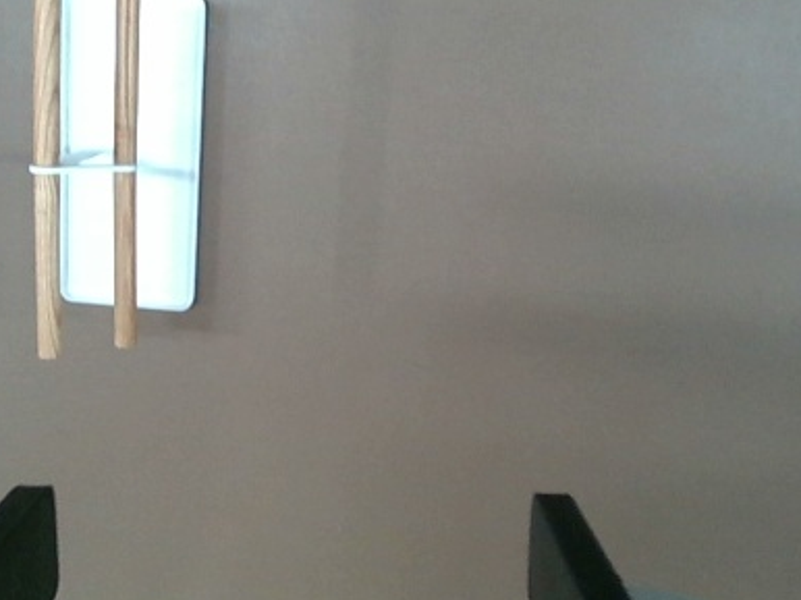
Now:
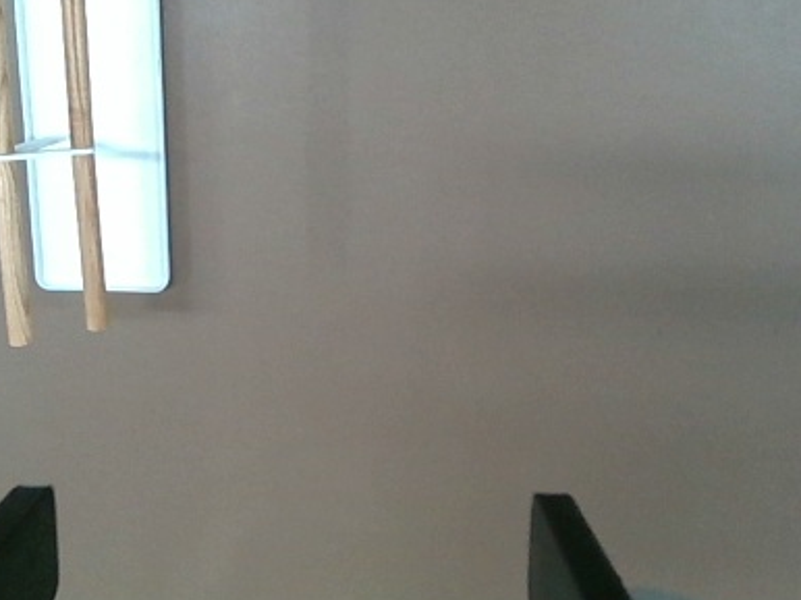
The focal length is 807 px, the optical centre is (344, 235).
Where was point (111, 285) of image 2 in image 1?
[140, 302]
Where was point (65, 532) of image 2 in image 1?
[70, 543]
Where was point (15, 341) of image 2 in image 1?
[44, 353]
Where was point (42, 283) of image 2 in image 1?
[66, 294]
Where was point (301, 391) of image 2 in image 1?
[318, 417]
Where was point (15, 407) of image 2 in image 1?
[30, 415]
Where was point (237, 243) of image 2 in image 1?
[265, 267]
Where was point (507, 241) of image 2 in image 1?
[532, 282]
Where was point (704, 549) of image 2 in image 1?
[706, 598]
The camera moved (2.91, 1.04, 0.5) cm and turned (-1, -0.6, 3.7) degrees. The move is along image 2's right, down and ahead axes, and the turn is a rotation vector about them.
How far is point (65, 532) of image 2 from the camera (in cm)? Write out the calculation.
Match in image 1: (70, 543)
Lens distortion: small
With the camera's turn undone = (70, 543) rotated by (1, 0.6, -3.7) degrees = (101, 543)
Parallax in x = 101 - 65 = 36 px
Pixels from centre = 101 - 344 = -243 px
Depth = (focal length × move right - pixels from centre × move ahead) / parallax = (807 × 2.91 - (-243) × 0.5) / 36 = (2348.37 - (-121.5)) / 36 = 2469.87 / 36 = 68.6 cm
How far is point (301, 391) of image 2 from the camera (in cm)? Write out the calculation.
Match in image 1: (318, 417)
Lens distortion: small
With the camera's turn undone = (318, 417) rotated by (1, 0.6, -3.7) degrees = (338, 403)
Parallax in x = 338 - 301 = 37 px
Pixels from centre = 338 - 344 = -6 px
Depth = (focal length × move right - pixels from centre × move ahead) / parallax = (807 × 2.91 - (-6) × 0.5) / 37 = (2348.37 - (-3)) / 37 = 2351.37 / 37 = 63.6 cm
